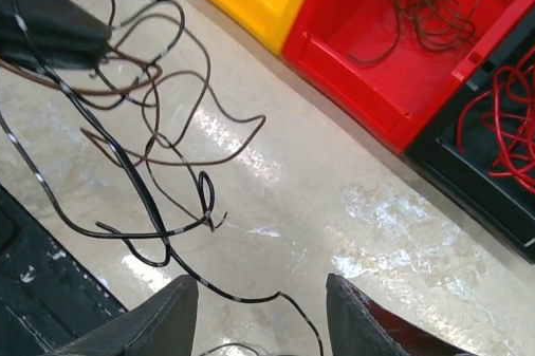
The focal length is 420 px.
Operator: Give the distance from the end effector fingertips to the yellow bin near (263,1).
Robot: approx 25.0 centimeters
